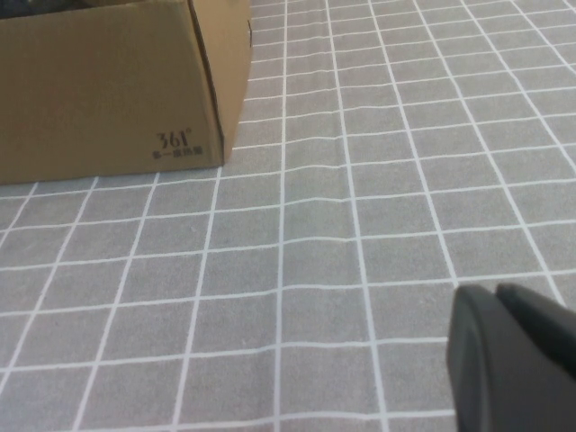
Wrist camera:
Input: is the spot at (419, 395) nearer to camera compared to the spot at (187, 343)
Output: yes
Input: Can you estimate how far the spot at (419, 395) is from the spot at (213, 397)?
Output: Roughly 96mm in a straight line.
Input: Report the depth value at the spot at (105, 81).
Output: About 361mm from the camera.
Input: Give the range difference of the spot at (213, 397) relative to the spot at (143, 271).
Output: -73mm, approximately.
